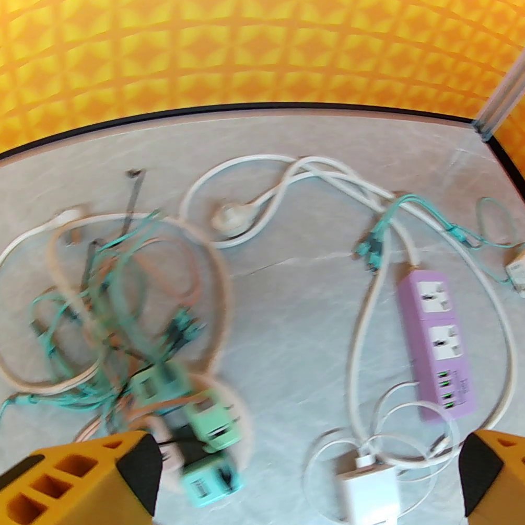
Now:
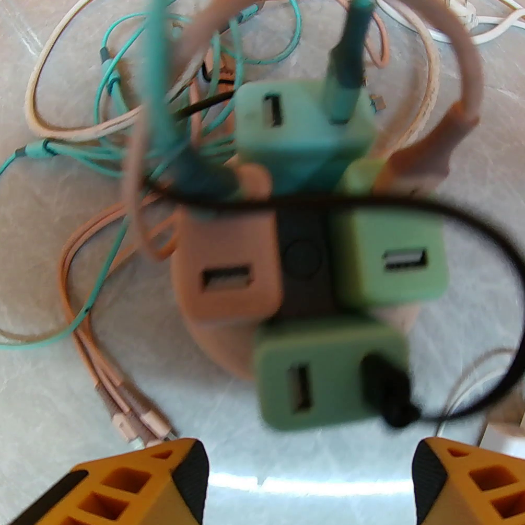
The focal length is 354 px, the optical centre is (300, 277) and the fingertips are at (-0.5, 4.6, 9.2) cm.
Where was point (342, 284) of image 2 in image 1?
[200, 447]
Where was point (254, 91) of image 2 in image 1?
[136, 383]
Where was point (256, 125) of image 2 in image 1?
[144, 399]
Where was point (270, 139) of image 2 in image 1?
[151, 404]
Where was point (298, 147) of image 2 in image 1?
[165, 400]
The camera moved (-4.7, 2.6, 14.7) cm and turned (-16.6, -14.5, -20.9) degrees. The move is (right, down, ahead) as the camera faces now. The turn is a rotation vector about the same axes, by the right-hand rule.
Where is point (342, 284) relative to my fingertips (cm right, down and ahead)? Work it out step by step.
In image 1: (200, 447)
Lens distortion: too large to triangulate
Estimated depth ≈ 9.6 cm
Right of the camera = (x − centre x) × depth / focal length = (342 − 300) × 9.6 / 354 = 1.1 cm
Down from the camera = (y − centre y) × depth / focal length = (284 − 277) × 9.6 / 354 = 0.2 cm
From the fingertips = (right, down, depth) − fingertips = (1.1, 0.2, 9.6) − (-0.5, 4.6, 9.2) = (1.6, -4.4, 0.4) cm
Between the fingers? no
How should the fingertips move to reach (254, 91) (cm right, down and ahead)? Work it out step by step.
In image 1: (136, 383)
Lens distortion: too large to triangulate
Estimated depth ≈ 9.1 cm
Right of the camera ≈ -1.3 cm
Down from the camera ≈ -5.4 cm
From the fingertips = (right, down, depth) − fingertips = (-1.3, -5.4, 9.1) − (-0.5, 4.6, 9.2) = (-0.8, -10.0, -0.1) cm
Between the fingers? no
